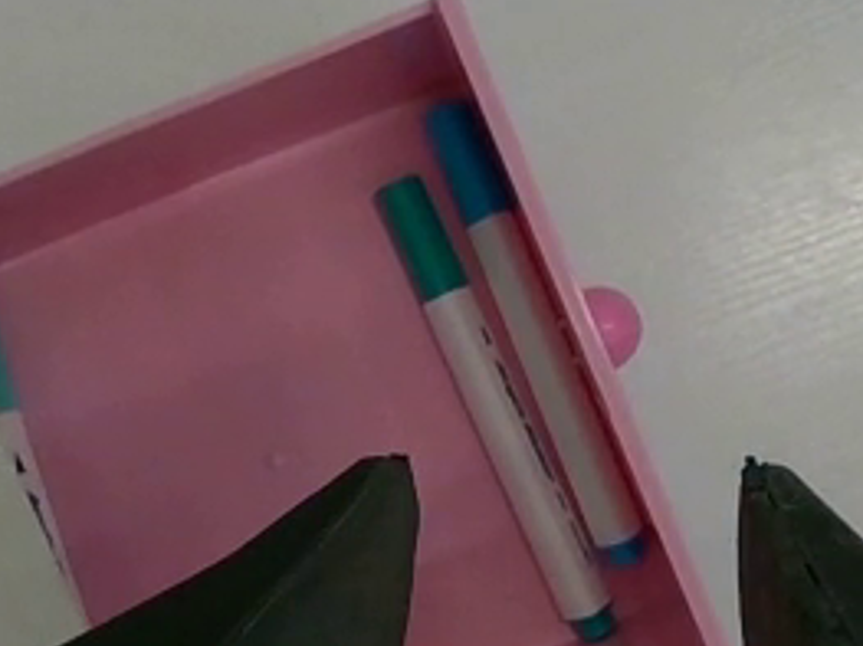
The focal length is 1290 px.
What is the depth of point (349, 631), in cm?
12.0
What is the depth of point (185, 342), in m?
0.32
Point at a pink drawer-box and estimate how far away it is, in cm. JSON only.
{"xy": [191, 277], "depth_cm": 31.8}
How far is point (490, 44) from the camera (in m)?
0.40
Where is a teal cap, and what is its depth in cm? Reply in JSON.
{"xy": [408, 211], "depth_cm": 31.2}
